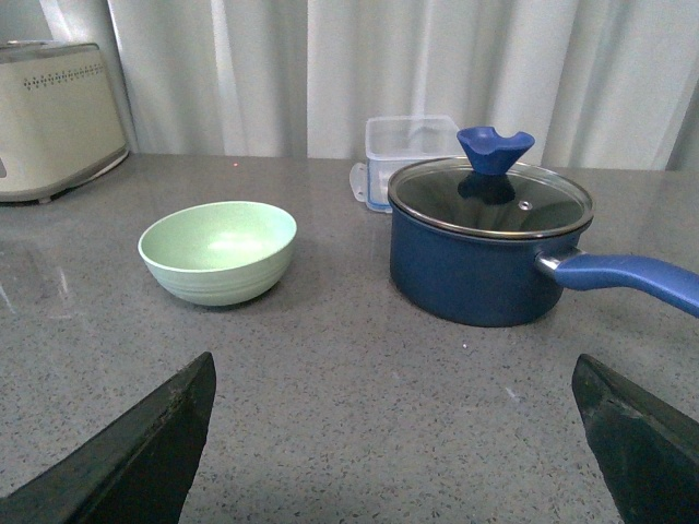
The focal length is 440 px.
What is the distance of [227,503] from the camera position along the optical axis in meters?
0.23

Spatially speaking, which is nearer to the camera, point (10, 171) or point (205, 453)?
point (205, 453)

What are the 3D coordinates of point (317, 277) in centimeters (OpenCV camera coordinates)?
(-3.2, 1.0, 42.5)

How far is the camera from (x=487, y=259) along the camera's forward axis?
31.9 centimetres

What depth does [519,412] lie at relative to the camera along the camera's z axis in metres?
0.28

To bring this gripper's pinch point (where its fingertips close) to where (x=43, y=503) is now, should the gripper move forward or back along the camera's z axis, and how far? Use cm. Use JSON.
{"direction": "back", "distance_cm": 4.2}

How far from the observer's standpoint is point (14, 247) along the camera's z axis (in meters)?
0.48

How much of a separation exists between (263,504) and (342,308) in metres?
0.18

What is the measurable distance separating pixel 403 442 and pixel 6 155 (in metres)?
0.59

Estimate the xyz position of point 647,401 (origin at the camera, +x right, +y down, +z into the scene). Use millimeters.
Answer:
(56, 25, 81)

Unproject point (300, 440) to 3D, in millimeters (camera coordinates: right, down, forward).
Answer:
(-30, 106, 266)

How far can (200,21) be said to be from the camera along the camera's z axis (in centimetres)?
65.9

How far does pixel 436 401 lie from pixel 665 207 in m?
0.50

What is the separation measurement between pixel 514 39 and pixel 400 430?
23.75 inches

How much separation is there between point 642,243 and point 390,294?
0.32 m

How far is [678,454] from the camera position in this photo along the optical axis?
7.1 centimetres

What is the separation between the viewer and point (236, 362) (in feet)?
1.06

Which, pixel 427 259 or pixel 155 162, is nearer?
pixel 427 259

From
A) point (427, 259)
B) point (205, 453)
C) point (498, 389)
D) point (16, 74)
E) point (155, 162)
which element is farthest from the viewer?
point (155, 162)

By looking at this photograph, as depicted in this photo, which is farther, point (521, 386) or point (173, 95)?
point (173, 95)

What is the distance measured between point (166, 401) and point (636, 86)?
2.641 ft

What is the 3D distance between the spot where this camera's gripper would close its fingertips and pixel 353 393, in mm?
208

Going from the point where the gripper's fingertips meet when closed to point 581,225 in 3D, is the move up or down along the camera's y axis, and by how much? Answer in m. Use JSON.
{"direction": "up", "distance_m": 0.054}

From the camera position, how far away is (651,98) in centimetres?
66.5

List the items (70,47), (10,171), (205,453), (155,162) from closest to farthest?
(205,453)
(10,171)
(70,47)
(155,162)

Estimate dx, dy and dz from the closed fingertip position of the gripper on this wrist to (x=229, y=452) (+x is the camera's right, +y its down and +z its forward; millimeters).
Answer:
(-80, 89, 159)

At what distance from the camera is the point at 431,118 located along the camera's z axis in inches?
27.33
